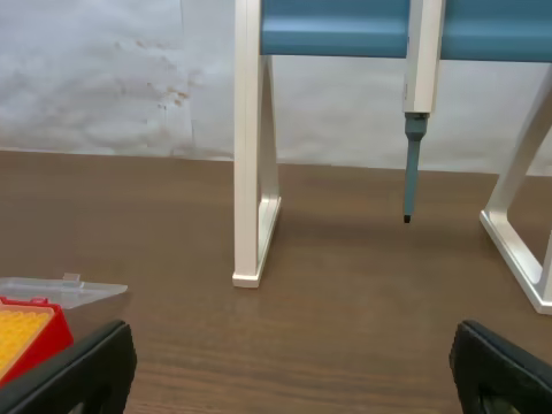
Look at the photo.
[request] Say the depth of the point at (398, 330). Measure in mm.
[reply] Approx. 318 mm.
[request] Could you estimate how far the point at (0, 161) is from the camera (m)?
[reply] Approx. 0.651 m.
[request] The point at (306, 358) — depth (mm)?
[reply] Approx. 296 mm.
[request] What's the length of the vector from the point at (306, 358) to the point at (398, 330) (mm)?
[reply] Approx. 85 mm.
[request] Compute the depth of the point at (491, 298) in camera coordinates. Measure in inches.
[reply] Approx. 13.7 in.
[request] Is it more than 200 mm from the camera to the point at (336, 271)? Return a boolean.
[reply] True
